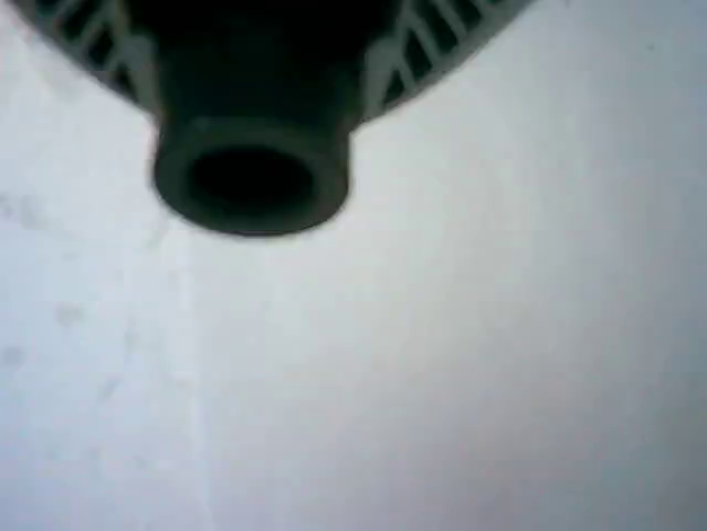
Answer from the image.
Prompt: How far does the point at x=544, y=449 lie from the point of view of this shot? Roughly is fine. Answer in a sentence.
Response: Looking through the camera, the point at x=544, y=449 is about 10 inches away.

Prompt: Is the point at x=312, y=459 further back in the scene than the point at x=612, y=47? Write 1 for yes and 0 for no.
Response: 1

Prompt: How far are the point at x=229, y=306 and the point at x=612, y=47 from each other? Roughly is fine. Answer in a sentence.
Response: The estimated distance from the point at x=612, y=47 to the point at x=229, y=306 is 8 inches.

Prompt: What is the distance between the point at x=218, y=425 and the point at x=544, y=449, measured point to point? Roughly is fine. Answer in a sentence.
Response: The vector from the point at x=218, y=425 to the point at x=544, y=449 has a length of 6 inches.

Prompt: how far is it the point at x=312, y=459 to the point at x=218, y=367
Roughly is fine. Answer in a sentence.
Response: Between the point at x=312, y=459 and the point at x=218, y=367, the distance is 3 inches.

Prompt: Range to the point at x=218, y=425? Roughly is fine. Answer in a sentence.
Response: The point at x=218, y=425 is at a depth of 10 inches.

Prompt: Tell me the distance from the camera to the point at x=461, y=309. Roughly is fine. Answer in a sentence.
Response: Looking through the camera, the point at x=461, y=309 is about 9 inches away.

